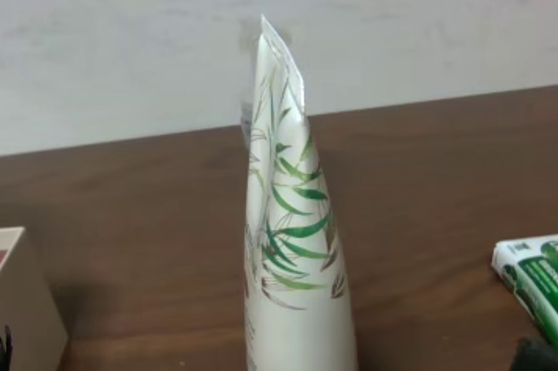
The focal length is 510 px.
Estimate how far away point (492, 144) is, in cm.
51.1
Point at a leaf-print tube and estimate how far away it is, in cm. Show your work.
Location: (300, 326)
Edge pixels: (245, 250), (339, 244)
Span in pixels = sqrt((339 - 245)**2 + (250 - 244)**2) = 94 px
True span ~ 3.2 cm
Distance from the camera = focal length * true span / span in pixels = 510 * 3.2 / 94 = 17.4 cm
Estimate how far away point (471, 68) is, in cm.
59.3
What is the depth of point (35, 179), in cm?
54.4
